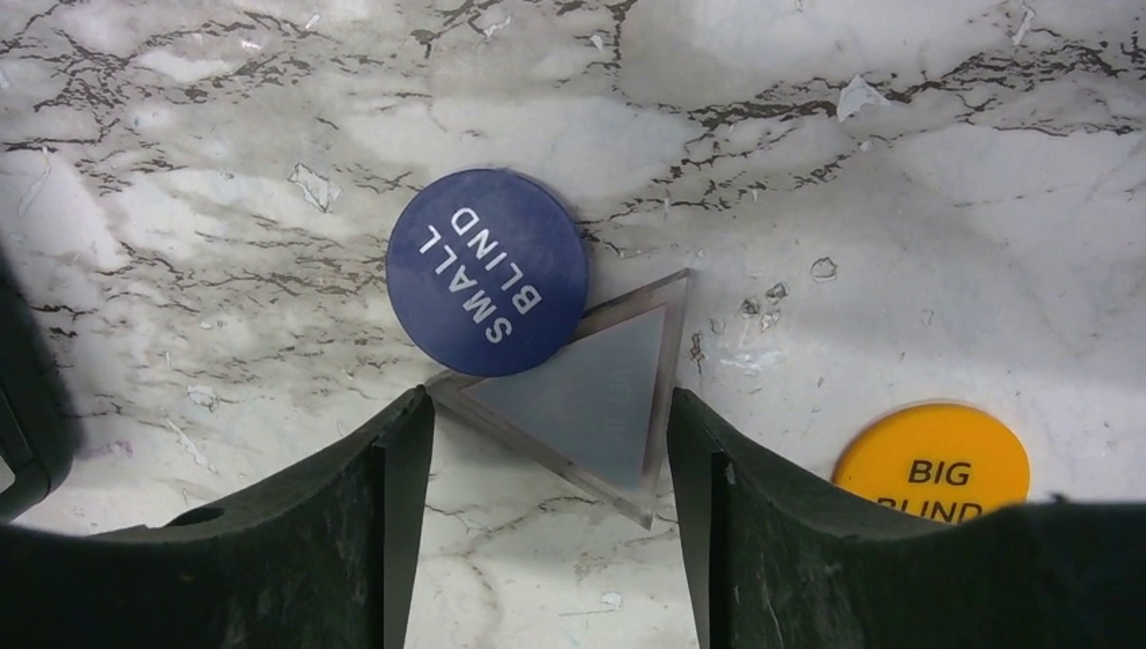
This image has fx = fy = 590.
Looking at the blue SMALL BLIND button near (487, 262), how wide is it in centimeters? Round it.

Around 5cm, I'd say.

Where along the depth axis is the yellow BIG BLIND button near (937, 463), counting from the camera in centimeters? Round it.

I'd estimate 15cm.

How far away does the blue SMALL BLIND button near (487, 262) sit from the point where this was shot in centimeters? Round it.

The camera is 13cm from the blue SMALL BLIND button near (487, 262).

